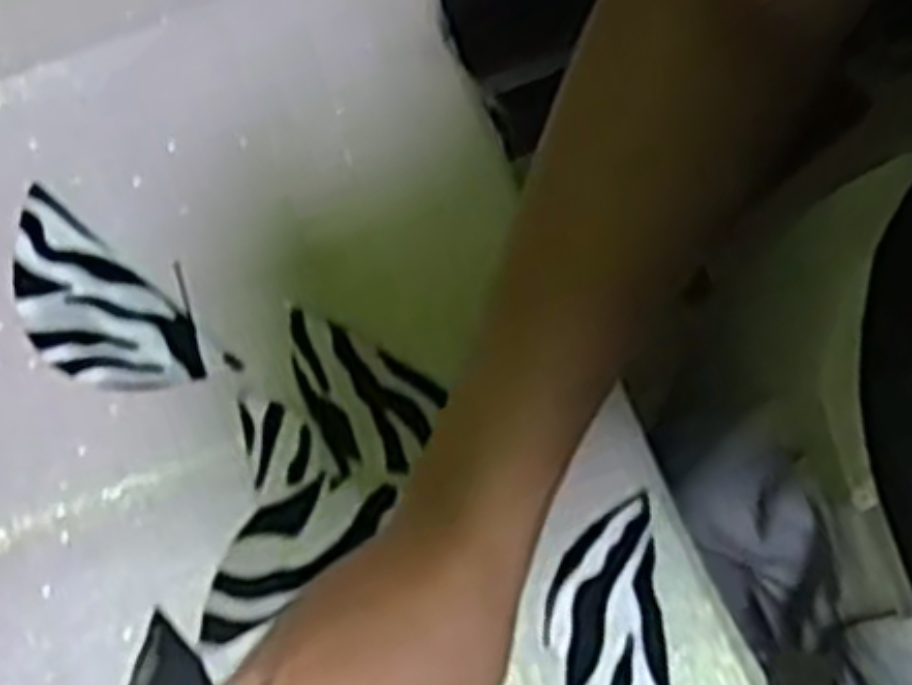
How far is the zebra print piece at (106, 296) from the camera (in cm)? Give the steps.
Edge pixels: (18, 217), (205, 379)
Actual size ≈ 10.0 cm
Size in pixels = √((205 - 18)² + (379 - 217)²) = 247 px
Focal length ≈ 1400 px
Depth = focal length · actual size / size in pixels = 1400 · 10.0 / 247 = 56.7 cm
